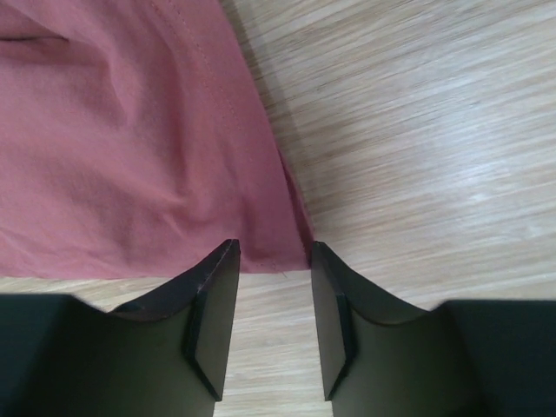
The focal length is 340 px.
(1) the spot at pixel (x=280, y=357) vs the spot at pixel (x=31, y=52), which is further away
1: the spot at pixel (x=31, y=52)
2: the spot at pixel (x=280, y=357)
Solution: 2
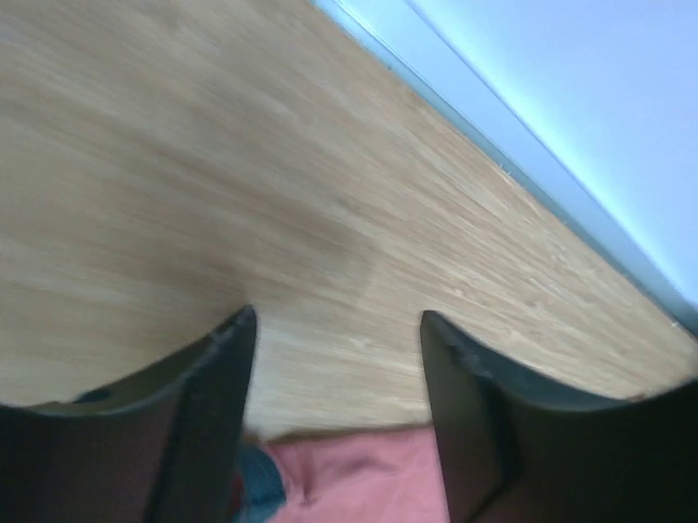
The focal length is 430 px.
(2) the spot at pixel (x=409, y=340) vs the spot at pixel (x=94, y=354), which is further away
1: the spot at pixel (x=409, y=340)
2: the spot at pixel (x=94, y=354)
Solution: 1
